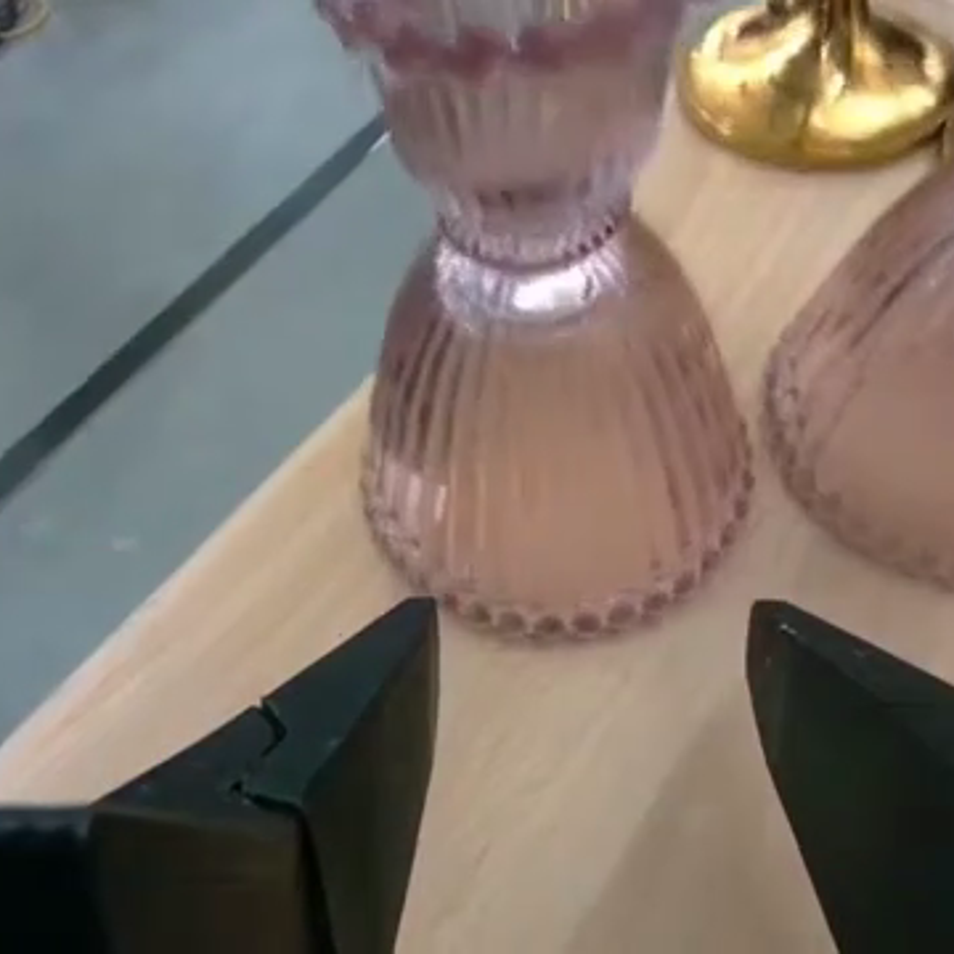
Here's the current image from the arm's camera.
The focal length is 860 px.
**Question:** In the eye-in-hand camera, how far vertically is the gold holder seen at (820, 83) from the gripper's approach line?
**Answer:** That's 7.5 centimetres up, gripper frame.

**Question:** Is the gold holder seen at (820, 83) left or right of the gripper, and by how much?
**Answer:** About 5.8 centimetres right, I think.

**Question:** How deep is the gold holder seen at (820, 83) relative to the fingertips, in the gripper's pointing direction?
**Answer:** 11.7 centimetres ahead.

